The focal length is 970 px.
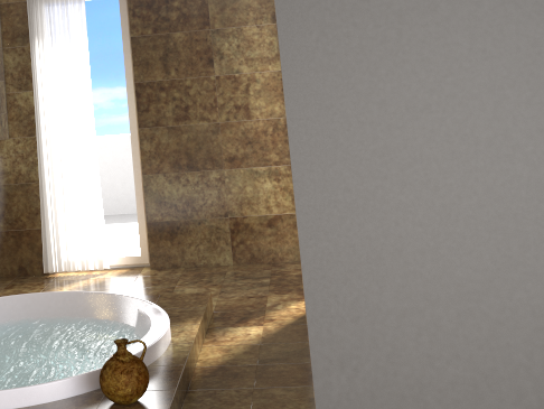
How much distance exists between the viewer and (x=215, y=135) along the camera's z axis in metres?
7.56

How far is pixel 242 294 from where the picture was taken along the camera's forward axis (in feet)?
22.7

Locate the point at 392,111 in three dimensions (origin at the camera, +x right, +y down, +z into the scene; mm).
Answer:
(443, -340, 3673)

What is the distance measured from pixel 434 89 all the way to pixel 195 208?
4215 millimetres

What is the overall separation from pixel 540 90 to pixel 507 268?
0.64 meters

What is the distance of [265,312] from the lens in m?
6.49

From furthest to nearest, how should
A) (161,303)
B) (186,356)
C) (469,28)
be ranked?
(161,303)
(186,356)
(469,28)

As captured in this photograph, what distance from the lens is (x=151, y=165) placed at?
7.63 metres

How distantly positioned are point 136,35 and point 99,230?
152cm

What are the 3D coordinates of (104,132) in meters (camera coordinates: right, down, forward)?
(-3.90, -1.59, 22.93)

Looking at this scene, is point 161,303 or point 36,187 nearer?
point 161,303

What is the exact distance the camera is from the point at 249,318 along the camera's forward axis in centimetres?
637

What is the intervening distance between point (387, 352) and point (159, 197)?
408 centimetres

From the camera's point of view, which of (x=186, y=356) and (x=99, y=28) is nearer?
(x=186, y=356)

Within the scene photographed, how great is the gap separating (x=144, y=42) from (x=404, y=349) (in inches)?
168

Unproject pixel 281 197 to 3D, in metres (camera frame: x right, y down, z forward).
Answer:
(0.07, -0.06, 7.63)

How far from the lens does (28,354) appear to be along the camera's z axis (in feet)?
18.6

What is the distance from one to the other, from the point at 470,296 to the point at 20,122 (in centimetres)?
476

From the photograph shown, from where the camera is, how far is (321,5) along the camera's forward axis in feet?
11.9

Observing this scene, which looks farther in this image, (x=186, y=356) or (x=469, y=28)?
(x=186, y=356)

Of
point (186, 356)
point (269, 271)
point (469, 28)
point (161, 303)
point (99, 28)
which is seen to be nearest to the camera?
point (469, 28)

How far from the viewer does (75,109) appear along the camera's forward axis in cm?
754

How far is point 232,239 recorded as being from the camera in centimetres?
770
